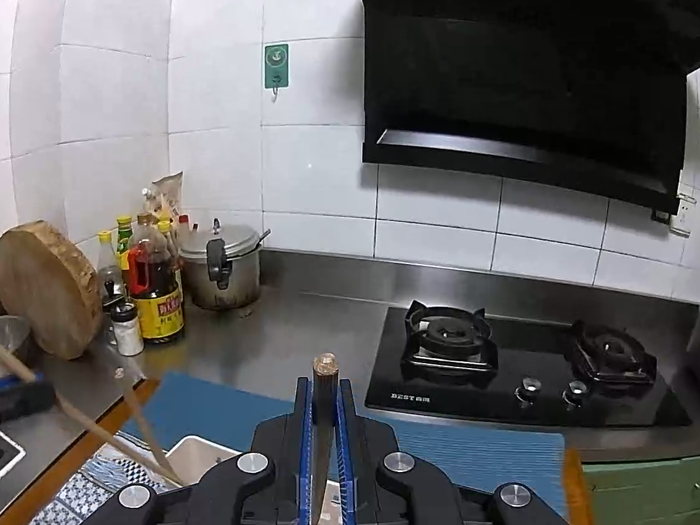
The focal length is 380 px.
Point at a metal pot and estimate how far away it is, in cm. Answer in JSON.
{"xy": [221, 269], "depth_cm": 80.9}
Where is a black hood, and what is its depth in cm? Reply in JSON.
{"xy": [522, 52], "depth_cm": 65.1}
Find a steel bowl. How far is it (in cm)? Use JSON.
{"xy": [13, 330], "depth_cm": 69.4}
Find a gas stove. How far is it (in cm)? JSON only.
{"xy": [444, 360], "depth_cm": 74.6}
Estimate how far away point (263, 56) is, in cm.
90.0
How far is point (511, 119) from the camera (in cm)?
74.1
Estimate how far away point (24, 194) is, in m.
0.761
